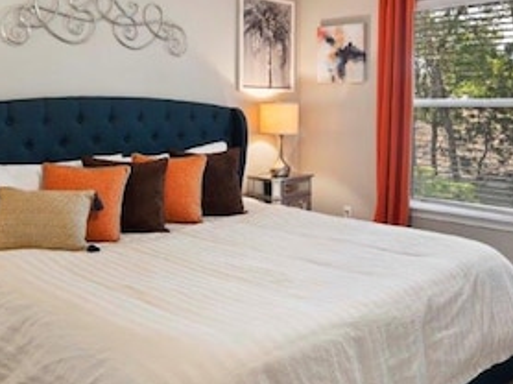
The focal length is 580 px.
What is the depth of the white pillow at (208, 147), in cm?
402.7
